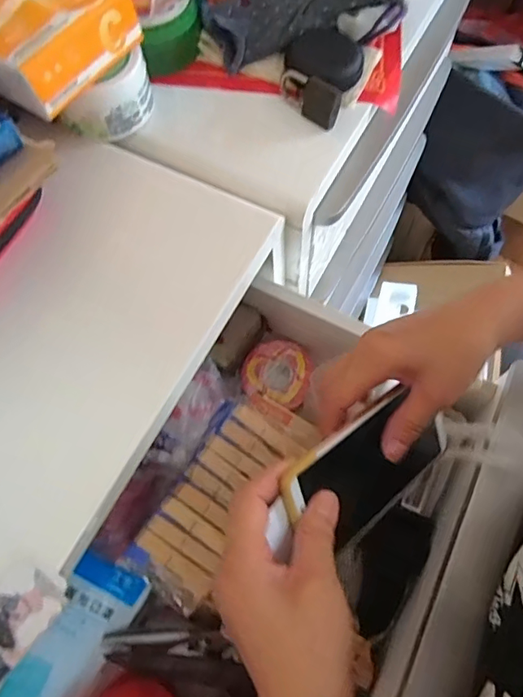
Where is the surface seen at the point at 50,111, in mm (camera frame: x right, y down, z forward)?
(-165, -187, 400)

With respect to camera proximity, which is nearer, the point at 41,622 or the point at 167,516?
the point at 41,622

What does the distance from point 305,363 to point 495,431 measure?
214 millimetres

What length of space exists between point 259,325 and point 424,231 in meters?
0.879

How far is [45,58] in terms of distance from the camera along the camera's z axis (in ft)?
1.233

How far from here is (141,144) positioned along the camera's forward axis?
0.482 metres

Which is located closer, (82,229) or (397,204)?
(82,229)

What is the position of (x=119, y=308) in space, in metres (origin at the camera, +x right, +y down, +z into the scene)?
(-0.142, -0.041, 0.514)

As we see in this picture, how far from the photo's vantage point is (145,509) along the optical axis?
1.463 feet

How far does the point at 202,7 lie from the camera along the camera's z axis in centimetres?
50.1

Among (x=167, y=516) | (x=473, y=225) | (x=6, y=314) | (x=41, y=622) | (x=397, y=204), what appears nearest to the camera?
(x=41, y=622)

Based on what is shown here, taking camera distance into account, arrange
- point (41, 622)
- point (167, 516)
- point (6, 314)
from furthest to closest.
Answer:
point (6, 314), point (167, 516), point (41, 622)

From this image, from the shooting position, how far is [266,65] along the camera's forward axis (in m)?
0.502

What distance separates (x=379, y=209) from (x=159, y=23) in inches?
25.27

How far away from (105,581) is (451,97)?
0.977m

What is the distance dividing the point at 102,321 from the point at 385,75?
0.390m

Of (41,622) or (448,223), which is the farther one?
(448,223)

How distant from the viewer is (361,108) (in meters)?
0.500

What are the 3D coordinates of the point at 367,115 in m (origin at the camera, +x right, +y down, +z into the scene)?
(0.112, -0.243, 0.502)

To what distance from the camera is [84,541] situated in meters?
0.374

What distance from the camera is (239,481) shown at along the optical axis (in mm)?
409

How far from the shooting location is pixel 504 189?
3.514ft

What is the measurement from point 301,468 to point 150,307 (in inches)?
11.53
